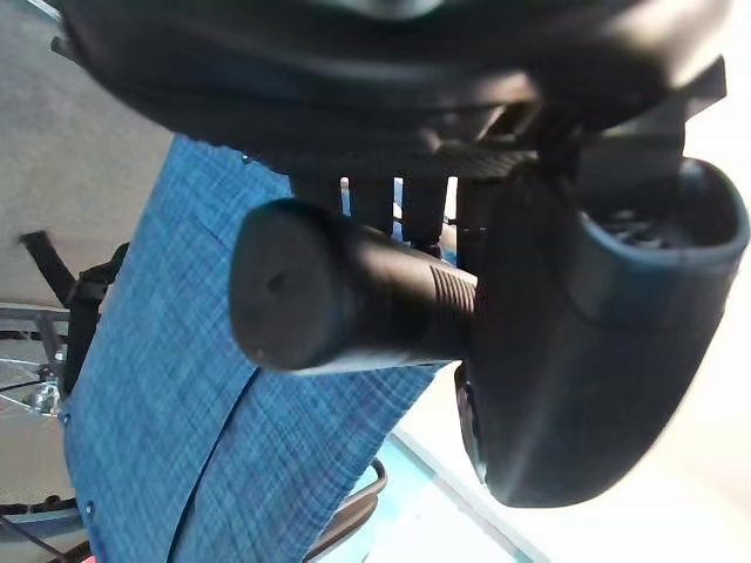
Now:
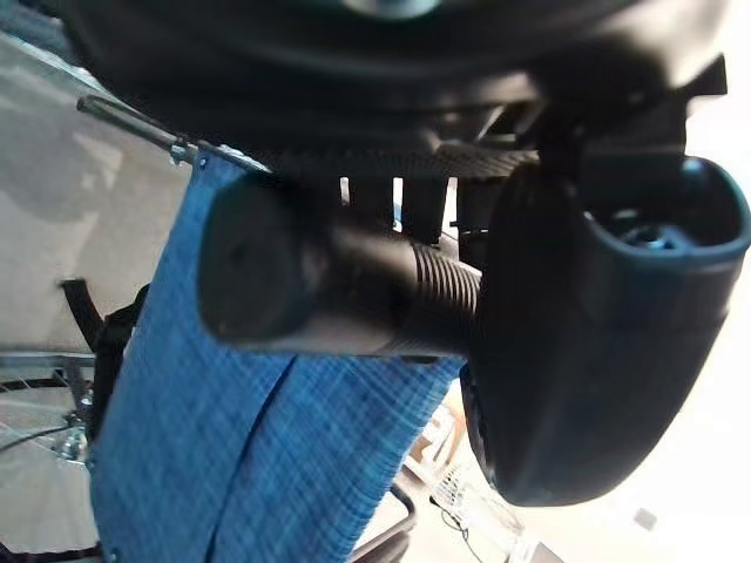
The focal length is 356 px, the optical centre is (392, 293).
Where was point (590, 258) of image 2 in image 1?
on the gripper
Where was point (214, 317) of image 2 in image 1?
on the gripper
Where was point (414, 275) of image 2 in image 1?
moved
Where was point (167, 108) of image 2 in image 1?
on the gripper
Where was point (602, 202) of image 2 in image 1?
on the gripper
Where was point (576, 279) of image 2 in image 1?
on the gripper
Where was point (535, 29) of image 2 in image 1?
on the gripper
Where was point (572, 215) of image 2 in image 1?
on the gripper
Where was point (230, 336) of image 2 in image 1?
on the gripper
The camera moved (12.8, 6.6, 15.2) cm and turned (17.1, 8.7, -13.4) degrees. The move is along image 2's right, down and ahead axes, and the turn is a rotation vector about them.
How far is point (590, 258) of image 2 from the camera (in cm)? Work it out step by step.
Same point in image 1: it moves with the camera, so can't triangulate
Depth by eye ≈ 5.5 cm
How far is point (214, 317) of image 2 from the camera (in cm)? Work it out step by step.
Same point in image 1: it moves with the camera, so can't triangulate
Depth by eye ≈ 6.8 cm
